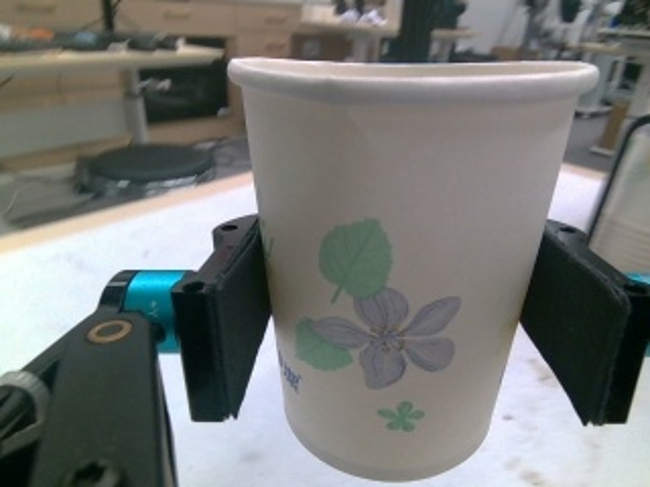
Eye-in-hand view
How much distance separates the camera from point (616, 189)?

Its depth is about 28.9 centimeters.

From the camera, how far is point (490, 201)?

I'd say 6.4 centimeters.

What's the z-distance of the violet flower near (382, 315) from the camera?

Maybe 7.2 centimeters.

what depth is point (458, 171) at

Point (458, 171) sits about 6.1 centimeters away.

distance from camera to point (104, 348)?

I'd estimate 6.2 centimeters.

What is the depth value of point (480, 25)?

It's 374.6 centimeters away.

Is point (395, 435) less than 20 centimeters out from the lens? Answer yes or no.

yes

